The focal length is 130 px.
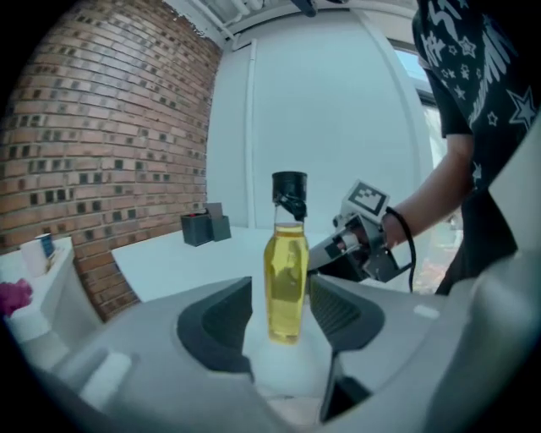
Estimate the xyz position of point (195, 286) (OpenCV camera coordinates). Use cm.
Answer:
(-17.5, 15.8, 23.1)

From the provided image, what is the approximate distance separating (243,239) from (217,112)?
0.94 m

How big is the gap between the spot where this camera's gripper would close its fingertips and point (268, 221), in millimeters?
612

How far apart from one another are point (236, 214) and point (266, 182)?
0.28 meters

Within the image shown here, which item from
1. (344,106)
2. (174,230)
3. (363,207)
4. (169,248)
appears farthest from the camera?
(174,230)

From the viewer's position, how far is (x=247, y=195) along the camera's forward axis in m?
0.71

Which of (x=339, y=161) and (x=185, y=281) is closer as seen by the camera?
(x=185, y=281)

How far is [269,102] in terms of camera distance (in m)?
0.62

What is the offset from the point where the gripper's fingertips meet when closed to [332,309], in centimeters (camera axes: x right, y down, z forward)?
(2.8, 0.7, -4.5)

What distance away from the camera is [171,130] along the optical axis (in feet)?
1.78

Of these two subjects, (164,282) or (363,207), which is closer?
(363,207)

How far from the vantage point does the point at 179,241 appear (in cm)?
46.8

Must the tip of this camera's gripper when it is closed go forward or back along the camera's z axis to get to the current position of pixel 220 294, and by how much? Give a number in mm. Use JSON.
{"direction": "back", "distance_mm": 46}

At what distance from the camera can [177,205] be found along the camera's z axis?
656 millimetres

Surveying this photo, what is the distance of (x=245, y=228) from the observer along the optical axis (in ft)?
2.33

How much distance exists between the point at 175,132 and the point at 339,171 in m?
0.96

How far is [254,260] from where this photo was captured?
0.36m

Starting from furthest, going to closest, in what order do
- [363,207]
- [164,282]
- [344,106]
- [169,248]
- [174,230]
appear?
[174,230], [344,106], [169,248], [164,282], [363,207]

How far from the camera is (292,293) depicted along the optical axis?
0.343 ft

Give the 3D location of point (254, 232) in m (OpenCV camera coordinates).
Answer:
(-0.108, 0.093, 0.649)

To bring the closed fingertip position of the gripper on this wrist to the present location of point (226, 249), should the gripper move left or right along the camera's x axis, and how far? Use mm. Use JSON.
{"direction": "left", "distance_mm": 182}

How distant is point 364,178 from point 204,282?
73.1cm

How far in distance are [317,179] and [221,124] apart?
0.77 m

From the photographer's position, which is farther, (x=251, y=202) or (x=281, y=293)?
(x=251, y=202)

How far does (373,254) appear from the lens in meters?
0.15

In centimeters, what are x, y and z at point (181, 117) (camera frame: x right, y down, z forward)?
(-59.5, -61.4, 57.5)

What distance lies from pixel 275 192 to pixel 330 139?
628 millimetres
